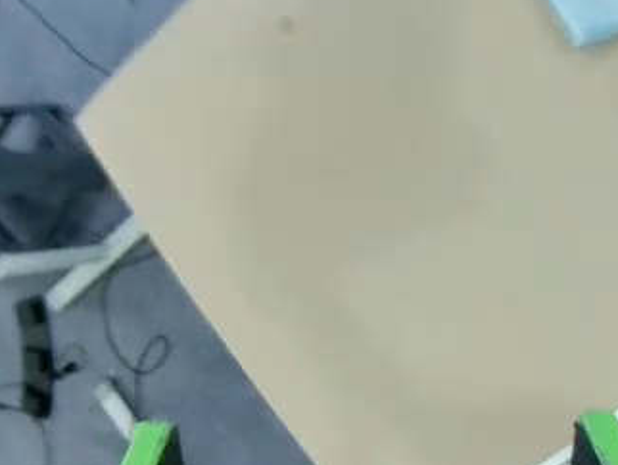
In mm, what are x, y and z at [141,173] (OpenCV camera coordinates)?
(-184, -64, 746)

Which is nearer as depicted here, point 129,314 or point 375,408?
point 375,408

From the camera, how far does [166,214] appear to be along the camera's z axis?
73.7 centimetres

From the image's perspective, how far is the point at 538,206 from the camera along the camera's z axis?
609mm

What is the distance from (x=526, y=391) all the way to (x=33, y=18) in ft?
5.961

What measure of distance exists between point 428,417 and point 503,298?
137 millimetres

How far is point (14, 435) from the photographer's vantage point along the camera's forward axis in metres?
1.991

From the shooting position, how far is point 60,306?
6.109 ft

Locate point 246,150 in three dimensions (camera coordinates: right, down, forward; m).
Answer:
(-0.064, -0.083, 0.703)

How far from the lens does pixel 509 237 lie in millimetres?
619

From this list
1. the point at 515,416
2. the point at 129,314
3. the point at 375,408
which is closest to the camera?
the point at 515,416

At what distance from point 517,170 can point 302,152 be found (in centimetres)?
20.9

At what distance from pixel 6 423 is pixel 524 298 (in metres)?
1.881

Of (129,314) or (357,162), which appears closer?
(357,162)

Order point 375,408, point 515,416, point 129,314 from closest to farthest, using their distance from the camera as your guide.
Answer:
point 515,416 < point 375,408 < point 129,314

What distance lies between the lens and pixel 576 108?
23.36 inches

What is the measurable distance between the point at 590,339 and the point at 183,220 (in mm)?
426

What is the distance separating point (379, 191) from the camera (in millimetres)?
658

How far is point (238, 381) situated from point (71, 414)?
0.568 m

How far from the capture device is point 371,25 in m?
0.655

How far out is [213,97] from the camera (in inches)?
28.10

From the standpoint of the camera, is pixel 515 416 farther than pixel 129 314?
No

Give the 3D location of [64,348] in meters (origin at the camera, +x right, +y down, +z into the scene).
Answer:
(-0.704, 0.327, 1.895)
